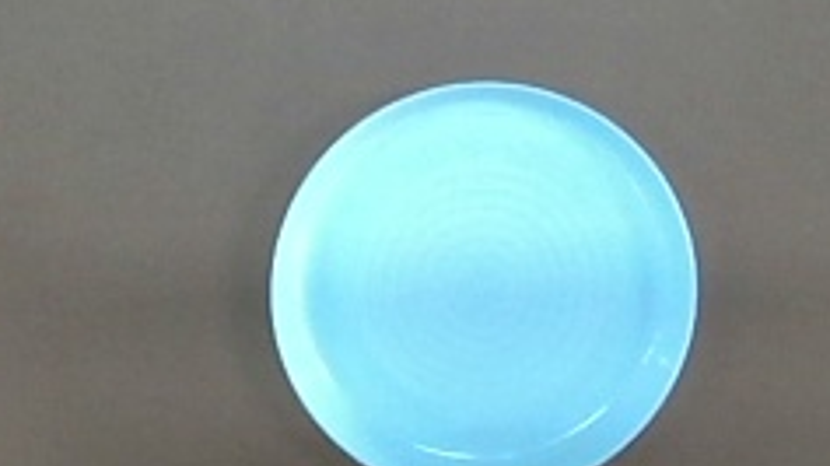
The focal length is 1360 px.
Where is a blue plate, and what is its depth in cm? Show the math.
Pixel: (481, 289)
Endpoints: (336, 143), (633, 440)
Apparent size = sqrt((633 - 336)^2 + (440 - 143)^2) = 420 px
Real size: about 18.4 cm
Distance = focal length * real size / apparent size = 1360 * 18.4 / 420 = 59.6 cm
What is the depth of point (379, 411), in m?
0.61
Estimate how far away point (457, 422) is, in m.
0.61
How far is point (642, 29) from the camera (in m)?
0.58
